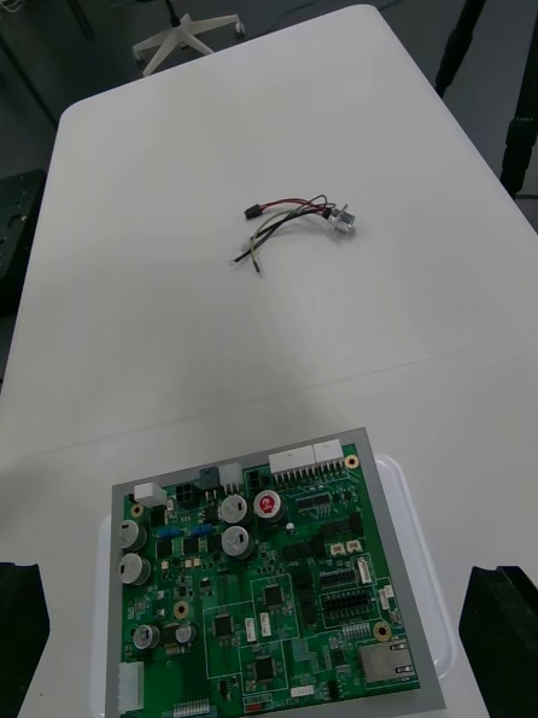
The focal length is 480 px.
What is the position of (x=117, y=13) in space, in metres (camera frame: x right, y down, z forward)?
(-1.068, -2.438, 3.244)

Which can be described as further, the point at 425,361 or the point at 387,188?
the point at 387,188

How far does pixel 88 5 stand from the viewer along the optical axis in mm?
3472

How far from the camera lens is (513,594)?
0.286 feet

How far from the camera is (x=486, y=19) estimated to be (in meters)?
2.223

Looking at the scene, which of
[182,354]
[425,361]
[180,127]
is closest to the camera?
[425,361]

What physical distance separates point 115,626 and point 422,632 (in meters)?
0.189

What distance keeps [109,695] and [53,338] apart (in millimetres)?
504

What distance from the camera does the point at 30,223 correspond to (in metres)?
1.893

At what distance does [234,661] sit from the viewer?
0.278m

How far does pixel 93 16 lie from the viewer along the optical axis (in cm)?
333.8

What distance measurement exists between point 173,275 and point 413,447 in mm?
409

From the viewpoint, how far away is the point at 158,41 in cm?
265.3

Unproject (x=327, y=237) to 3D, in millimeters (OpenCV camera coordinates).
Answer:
(80, -167, 649)

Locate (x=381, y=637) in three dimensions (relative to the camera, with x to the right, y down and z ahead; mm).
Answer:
(63, 156, 267)

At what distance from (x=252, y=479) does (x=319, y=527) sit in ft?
0.174

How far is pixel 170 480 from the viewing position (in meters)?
0.344

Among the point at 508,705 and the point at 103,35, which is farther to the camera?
the point at 103,35

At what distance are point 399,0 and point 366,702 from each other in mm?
3072

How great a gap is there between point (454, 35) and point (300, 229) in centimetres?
77.4

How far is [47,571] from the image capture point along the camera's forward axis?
19.41 inches

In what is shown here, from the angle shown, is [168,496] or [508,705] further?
[168,496]

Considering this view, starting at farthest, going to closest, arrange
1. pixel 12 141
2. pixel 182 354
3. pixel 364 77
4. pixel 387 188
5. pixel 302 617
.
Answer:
pixel 12 141
pixel 364 77
pixel 387 188
pixel 182 354
pixel 302 617
